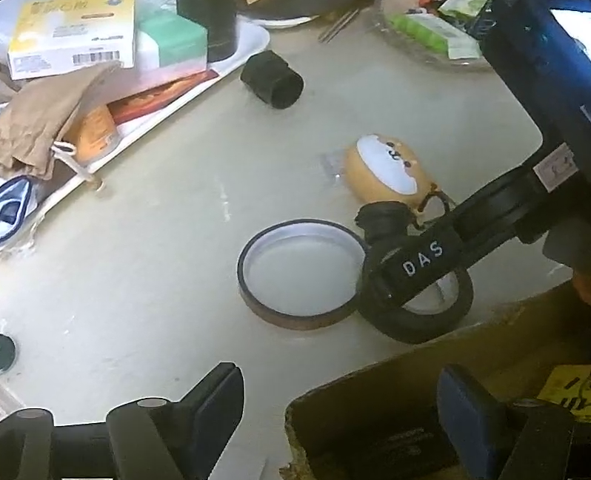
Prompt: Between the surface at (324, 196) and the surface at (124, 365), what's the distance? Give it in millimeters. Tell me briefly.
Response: About 199 mm apart.

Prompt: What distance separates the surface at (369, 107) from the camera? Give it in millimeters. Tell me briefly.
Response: Somewhere near 513 mm.

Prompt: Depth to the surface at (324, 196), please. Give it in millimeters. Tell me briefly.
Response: Roughly 424 mm.

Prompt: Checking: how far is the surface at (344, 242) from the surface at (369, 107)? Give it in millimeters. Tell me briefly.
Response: About 184 mm, straight-line.

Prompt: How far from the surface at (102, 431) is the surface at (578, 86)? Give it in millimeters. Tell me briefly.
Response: I get 184 mm.

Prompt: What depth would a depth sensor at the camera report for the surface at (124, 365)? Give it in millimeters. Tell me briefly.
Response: The depth is 319 mm.

